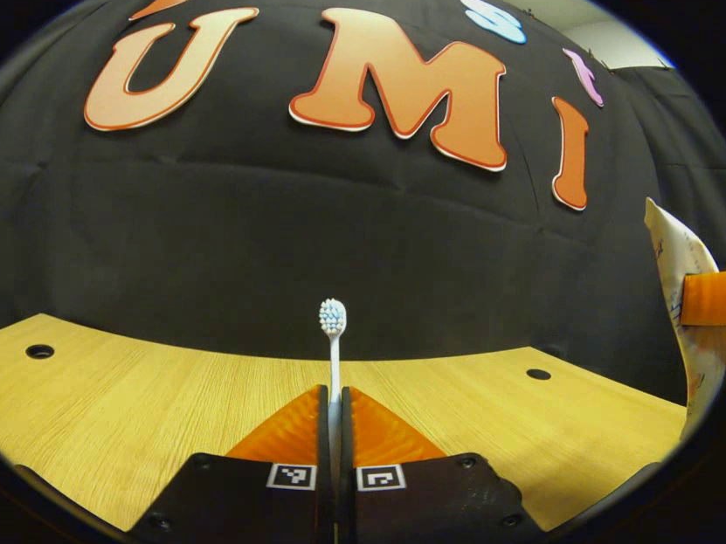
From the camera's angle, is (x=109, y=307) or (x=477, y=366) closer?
(x=109, y=307)

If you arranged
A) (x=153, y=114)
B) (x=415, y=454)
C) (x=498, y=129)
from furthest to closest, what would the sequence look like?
(x=498, y=129)
(x=153, y=114)
(x=415, y=454)

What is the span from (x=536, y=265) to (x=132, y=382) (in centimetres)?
75.2

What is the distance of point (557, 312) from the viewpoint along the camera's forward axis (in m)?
0.591

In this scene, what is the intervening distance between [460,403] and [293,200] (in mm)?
422

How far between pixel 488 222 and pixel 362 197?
0.235 m

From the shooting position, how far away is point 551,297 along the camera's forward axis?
1.859 ft

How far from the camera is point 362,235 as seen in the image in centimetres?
40.7

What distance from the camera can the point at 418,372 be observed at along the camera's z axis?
0.459 meters

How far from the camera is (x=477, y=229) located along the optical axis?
452mm

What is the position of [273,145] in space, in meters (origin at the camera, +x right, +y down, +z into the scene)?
(-0.121, -0.203, 0.341)

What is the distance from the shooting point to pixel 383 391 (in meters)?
0.381

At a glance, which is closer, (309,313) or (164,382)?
(164,382)

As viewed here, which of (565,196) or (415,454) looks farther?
(565,196)

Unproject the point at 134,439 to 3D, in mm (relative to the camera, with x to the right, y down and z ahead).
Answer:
(-222, 198, 158)

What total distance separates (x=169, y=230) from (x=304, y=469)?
403 mm

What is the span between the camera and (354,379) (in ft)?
1.338

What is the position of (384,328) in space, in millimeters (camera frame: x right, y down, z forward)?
(38, 108, 460)

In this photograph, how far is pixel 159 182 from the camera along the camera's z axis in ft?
1.022

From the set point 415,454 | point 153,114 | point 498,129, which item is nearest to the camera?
point 415,454

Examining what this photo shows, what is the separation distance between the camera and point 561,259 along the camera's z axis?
538 millimetres

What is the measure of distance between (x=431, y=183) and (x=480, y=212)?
0.109m

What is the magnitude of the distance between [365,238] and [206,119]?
0.320m
